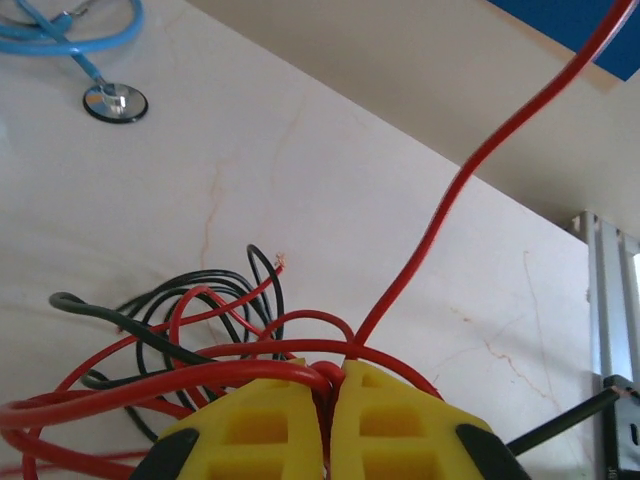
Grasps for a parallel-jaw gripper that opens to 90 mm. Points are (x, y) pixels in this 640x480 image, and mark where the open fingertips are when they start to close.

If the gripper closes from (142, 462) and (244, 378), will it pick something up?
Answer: No

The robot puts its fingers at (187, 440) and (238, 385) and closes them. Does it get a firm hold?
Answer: No

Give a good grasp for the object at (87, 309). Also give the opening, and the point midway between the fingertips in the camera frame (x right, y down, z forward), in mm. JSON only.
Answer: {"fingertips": [[89, 347], [149, 306]], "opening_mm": 28, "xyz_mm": [-85, 37, 167]}

